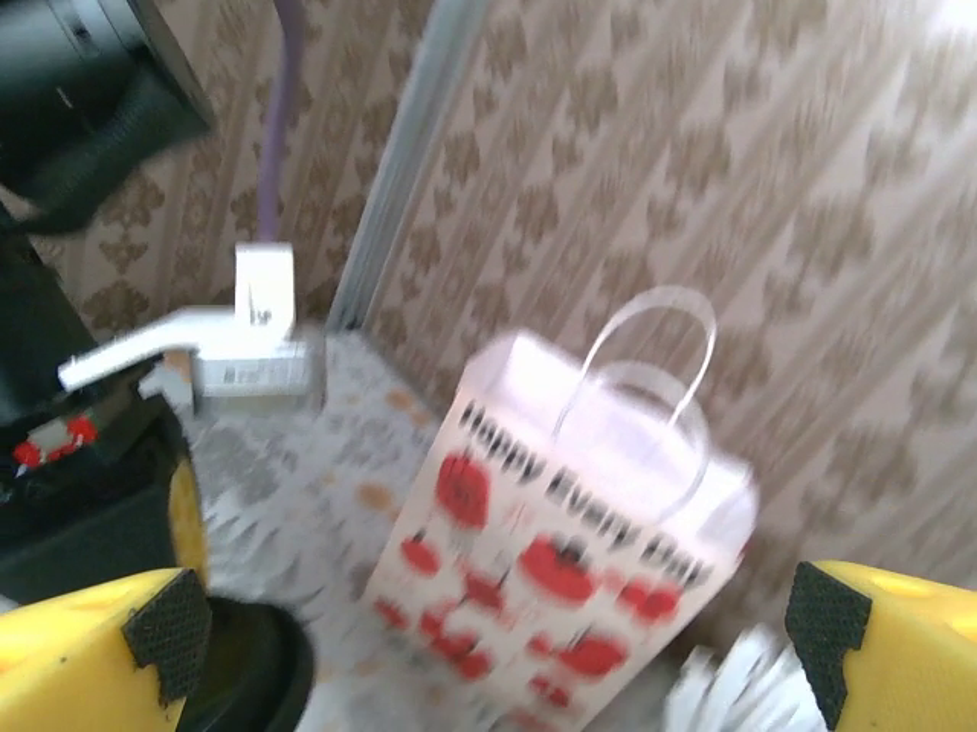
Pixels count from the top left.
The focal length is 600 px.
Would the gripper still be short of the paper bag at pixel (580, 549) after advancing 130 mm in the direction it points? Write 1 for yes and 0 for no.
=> 1
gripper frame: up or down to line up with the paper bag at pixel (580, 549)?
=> It's down.
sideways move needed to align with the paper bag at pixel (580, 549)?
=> 58 mm right, more or less.
